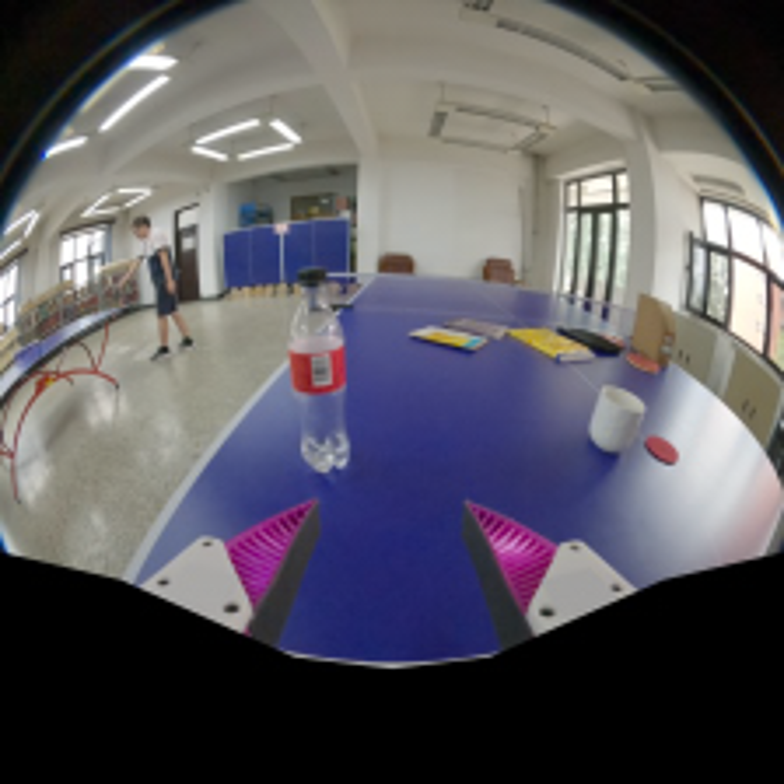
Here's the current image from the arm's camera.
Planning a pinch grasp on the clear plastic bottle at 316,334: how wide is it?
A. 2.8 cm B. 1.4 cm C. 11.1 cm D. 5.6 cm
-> D
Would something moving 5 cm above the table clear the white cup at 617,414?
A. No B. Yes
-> A
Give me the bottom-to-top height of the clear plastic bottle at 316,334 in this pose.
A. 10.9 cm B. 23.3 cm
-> B
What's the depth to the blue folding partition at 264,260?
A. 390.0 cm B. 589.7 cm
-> B
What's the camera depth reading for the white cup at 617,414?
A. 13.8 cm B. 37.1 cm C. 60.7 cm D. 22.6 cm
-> B
